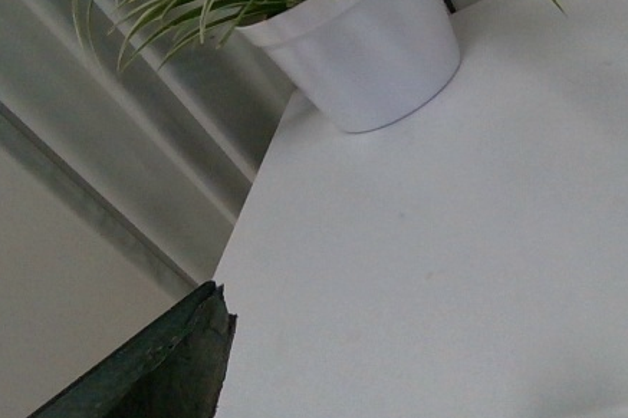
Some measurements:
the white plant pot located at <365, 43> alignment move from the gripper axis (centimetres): left 3.7, then down 5.7
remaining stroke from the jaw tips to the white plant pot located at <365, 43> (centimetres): 37.4
